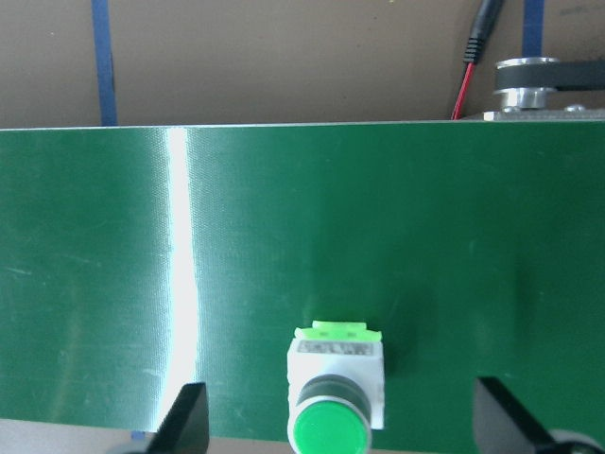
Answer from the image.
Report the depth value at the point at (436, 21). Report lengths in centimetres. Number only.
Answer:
23.2
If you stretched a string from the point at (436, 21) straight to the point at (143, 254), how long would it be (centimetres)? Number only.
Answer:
19.1
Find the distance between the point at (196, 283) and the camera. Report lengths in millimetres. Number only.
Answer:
198
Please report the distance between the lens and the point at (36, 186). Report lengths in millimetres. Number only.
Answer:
199
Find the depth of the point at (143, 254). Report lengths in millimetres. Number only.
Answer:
199
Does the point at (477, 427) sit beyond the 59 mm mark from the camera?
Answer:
yes
